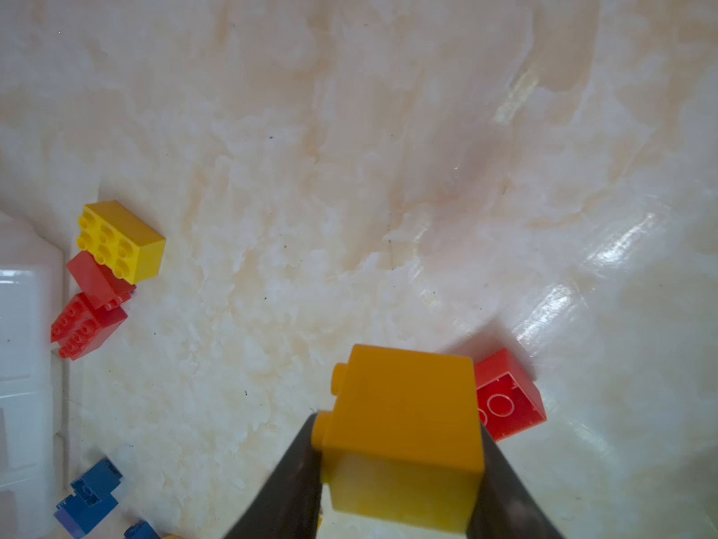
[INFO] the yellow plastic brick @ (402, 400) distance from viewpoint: 79 millimetres.
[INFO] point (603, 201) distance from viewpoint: 127 millimetres.
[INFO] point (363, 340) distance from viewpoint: 196 millimetres.
